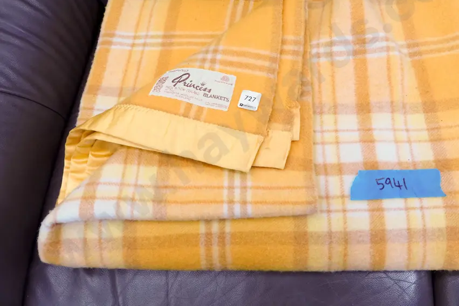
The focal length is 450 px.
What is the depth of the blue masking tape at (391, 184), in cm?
70.4
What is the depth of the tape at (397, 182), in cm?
70.4
